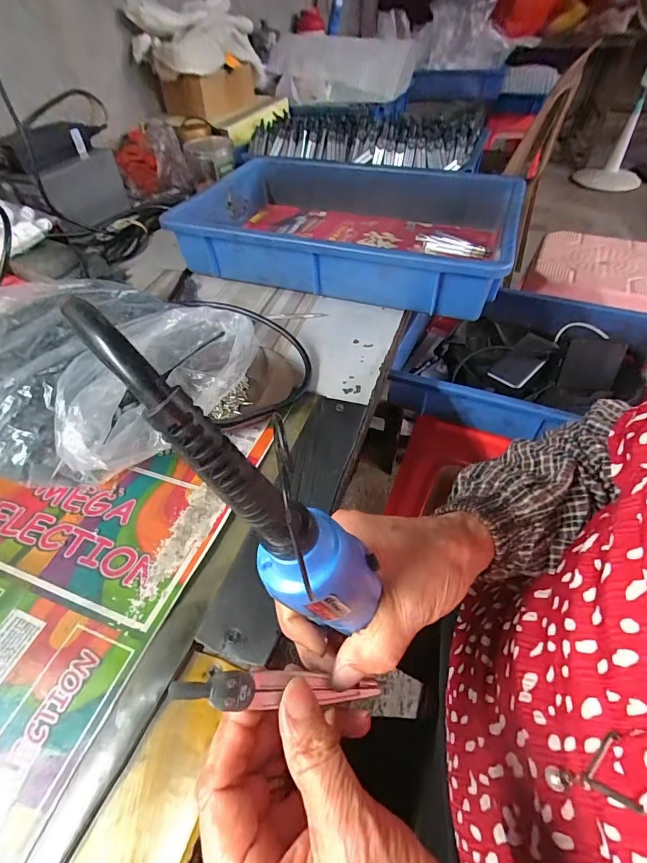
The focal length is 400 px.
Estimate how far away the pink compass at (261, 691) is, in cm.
17.9
